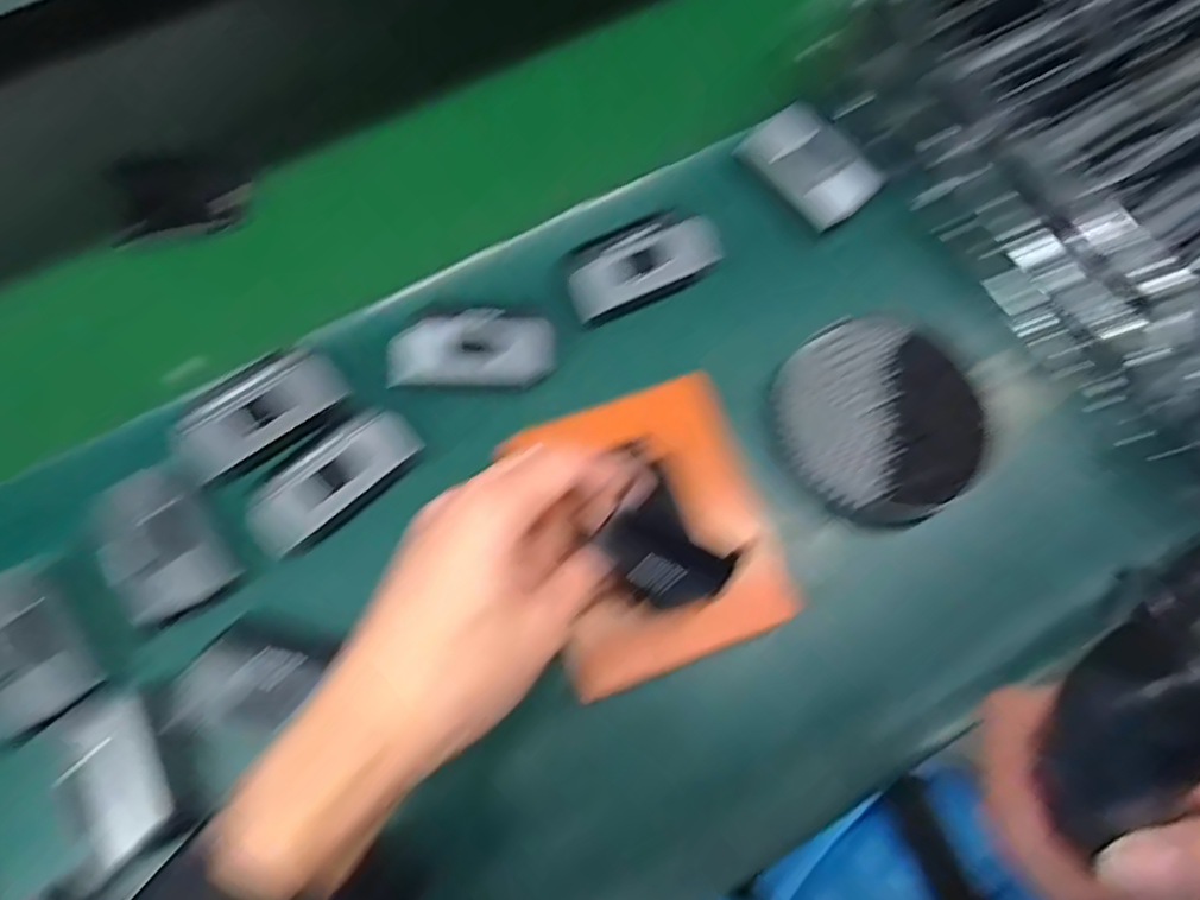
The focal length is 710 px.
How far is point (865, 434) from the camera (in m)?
0.384
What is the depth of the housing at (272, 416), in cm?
37.9
